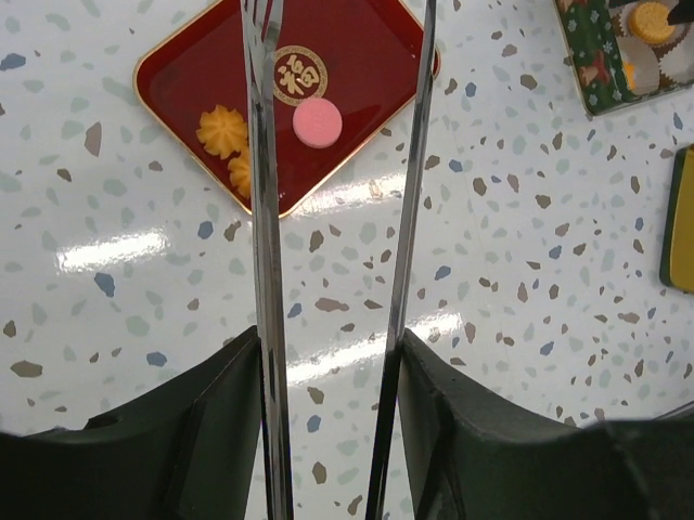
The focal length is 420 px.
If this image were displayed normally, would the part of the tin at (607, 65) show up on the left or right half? Right.
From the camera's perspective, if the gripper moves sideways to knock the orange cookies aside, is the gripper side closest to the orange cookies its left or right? Left.
